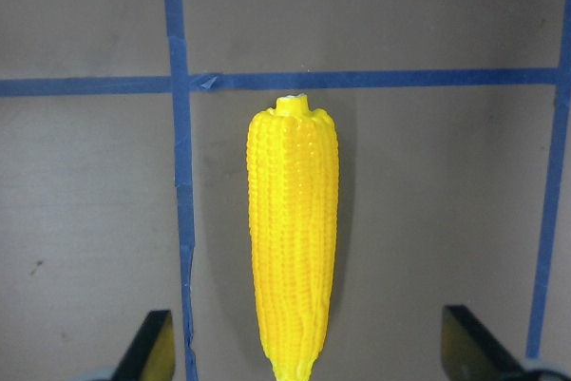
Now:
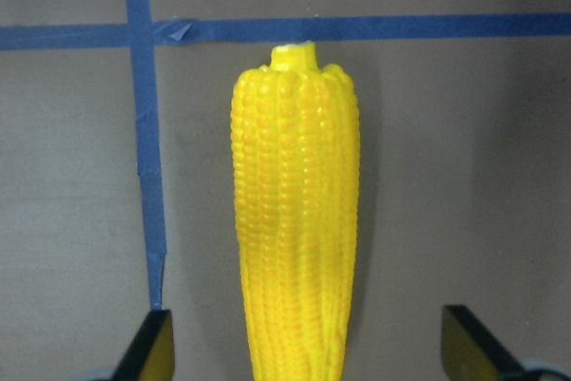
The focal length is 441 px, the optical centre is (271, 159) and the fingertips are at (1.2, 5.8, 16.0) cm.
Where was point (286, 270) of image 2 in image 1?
[285, 255]
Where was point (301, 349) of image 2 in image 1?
[296, 313]
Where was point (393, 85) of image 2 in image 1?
[365, 121]
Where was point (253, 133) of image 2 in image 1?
[264, 159]
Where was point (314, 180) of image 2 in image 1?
[306, 191]
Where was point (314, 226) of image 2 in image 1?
[306, 224]
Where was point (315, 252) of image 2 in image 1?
[306, 242]
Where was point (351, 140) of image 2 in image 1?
[332, 163]
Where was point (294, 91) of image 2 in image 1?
[292, 131]
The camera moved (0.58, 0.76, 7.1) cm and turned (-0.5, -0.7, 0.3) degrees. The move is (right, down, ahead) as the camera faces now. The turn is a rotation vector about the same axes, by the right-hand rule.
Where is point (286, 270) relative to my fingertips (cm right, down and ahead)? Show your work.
Match in image 1: (285, 255)
Lens distortion: small
With the camera's turn undone = (285, 255) rotated by (0.5, 0.7, -0.3) degrees = (291, 251)
Disparity in y = 251 - 270 = -19 px
Pixels from centre = 251 - 159 = 92 px
Depth = (focal length * move down - pixels from centre * move ahead) / disparity = (441 * 0.76 - 92 * 7.1) / (-19) = (335.16 - 653.2) / (-19) = -318.04 / (-19) = 16.7 cm
Right of the camera = (x - centre x) * depth / focal length = (286 - 271) * 16.7 / 441 = 0.6 cm
Down from the camera = (y - centre y) * depth / focal length = (270 - 159) * 16.7 / 441 = 4.2 cm
Offset = (right, down, depth) - fingertips = (0.6, 4.2, 16.7) - (1.2, 5.8, 16.0) = (-0.6, -1.6, 0.7) cm
Would closing now pinch that exact spot? maybe
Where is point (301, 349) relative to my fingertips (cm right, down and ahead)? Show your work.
Match in image 1: (296, 313)
Lens distortion: small
With the camera's turn undone = (296, 313) rotated by (0.5, 0.7, -0.3) degrees = (302, 309)
Disparity in y = 309 - 349 = -40 px
Pixels from centre = 309 - 159 = 150 px
Depth = (focal length * move down - pixels from centre * move ahead) / disparity = (441 * 0.76 - 150 * 7.1) / (-40) = (335.16 - 1065) / (-40) = -729.84 / (-40) = 18.2 cm
Right of the camera = (x - centre x) * depth / focal length = (301 - 271) * 18.2 / 441 = 1.2 cm
Down from the camera = (y - centre y) * depth / focal length = (349 - 159) * 18.2 / 441 = 7.8 cm
Offset = (right, down, depth) - fingertips = (1.2, 7.8, 18.2) - (1.2, 5.8, 16.0) = (0.0, 2.0, 2.2) cm
Would closing now pinch that exact spot? no
